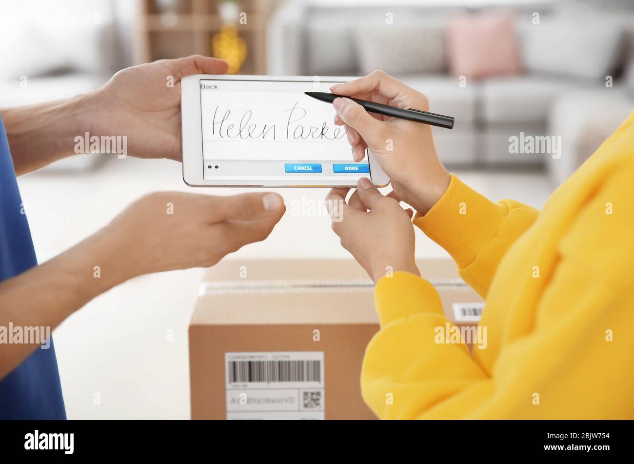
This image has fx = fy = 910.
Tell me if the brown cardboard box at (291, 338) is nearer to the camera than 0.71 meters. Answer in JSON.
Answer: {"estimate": false}
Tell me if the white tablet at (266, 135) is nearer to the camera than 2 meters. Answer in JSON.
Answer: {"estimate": true}
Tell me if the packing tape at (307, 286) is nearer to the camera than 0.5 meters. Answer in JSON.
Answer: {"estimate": false}
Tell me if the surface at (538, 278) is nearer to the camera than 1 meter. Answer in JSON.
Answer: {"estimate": true}
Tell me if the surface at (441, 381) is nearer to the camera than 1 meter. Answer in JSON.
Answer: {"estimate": true}
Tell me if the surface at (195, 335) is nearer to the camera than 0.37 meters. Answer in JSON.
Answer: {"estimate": false}
